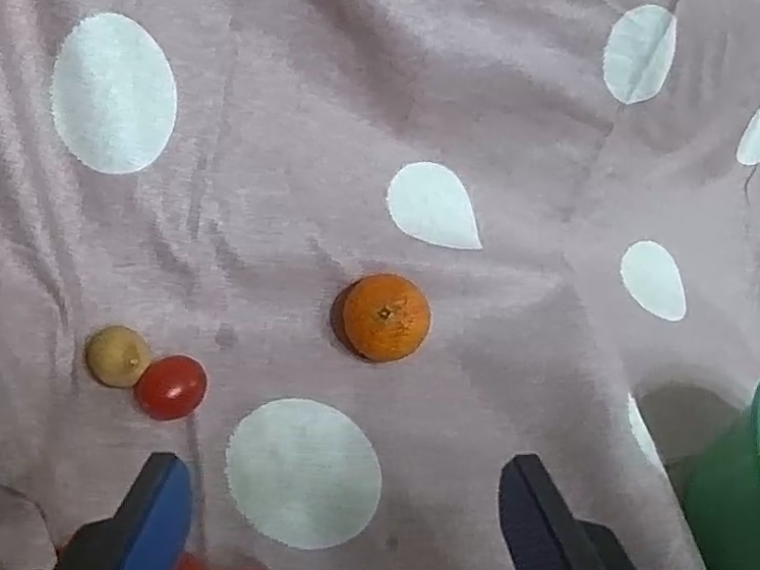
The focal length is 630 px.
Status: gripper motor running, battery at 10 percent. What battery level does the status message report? The status message reports a battery level of 10 percent.
Let's figure out how wide the red tomato seen at (171,387) is. Measure in centimetres. 2.7 cm
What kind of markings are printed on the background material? It has large pale white spots, some rounded and some teardrop-shaped.
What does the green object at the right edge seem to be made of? It seems to be made of plastic.
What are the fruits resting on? A wrinkled cloth
